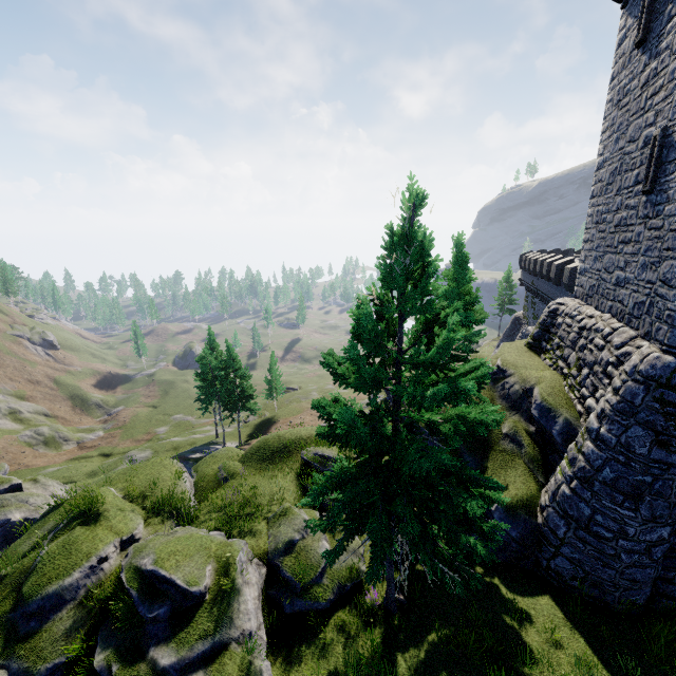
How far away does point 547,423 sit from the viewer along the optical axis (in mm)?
13453

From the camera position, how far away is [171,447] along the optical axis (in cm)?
4700

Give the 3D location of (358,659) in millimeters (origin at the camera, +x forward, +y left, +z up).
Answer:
(9328, -568, -8876)

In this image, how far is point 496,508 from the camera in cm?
1272

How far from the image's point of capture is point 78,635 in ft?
31.4

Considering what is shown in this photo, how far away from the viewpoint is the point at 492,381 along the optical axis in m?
18.3

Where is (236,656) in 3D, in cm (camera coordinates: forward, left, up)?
(887, 267, -835)

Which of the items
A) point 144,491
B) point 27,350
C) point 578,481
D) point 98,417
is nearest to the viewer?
point 578,481

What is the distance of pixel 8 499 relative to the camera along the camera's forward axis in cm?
2066

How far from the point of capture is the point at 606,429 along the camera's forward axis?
10656mm

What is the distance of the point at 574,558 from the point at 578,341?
870 cm

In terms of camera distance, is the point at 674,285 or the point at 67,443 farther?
the point at 67,443

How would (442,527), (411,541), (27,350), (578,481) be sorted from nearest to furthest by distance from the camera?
(442,527)
(411,541)
(578,481)
(27,350)

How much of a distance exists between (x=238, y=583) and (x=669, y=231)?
16915 millimetres

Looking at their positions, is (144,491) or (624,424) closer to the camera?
(624,424)

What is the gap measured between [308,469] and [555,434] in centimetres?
1075

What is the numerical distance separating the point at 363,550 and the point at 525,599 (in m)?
5.42

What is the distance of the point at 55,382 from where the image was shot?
225 feet

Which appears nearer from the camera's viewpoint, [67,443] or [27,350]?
[67,443]

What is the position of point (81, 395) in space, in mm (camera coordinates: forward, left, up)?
(69000, 52289, -11752)

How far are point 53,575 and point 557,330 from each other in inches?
894

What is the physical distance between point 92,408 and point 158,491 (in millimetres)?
67262

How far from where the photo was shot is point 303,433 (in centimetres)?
2012
